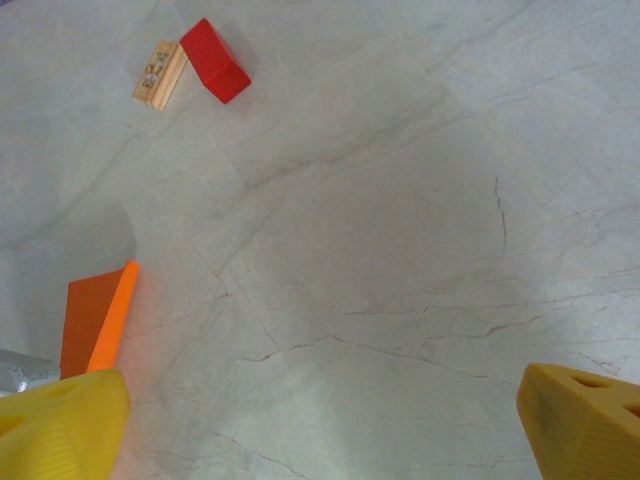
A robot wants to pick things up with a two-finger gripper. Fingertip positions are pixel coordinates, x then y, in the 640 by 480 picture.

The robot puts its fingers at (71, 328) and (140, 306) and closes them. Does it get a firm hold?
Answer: Yes

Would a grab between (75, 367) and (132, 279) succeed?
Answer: No

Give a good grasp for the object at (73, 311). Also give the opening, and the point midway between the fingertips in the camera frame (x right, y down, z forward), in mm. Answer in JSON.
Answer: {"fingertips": [[99, 270], [105, 378]], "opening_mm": 88, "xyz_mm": [-169, 64, 310]}

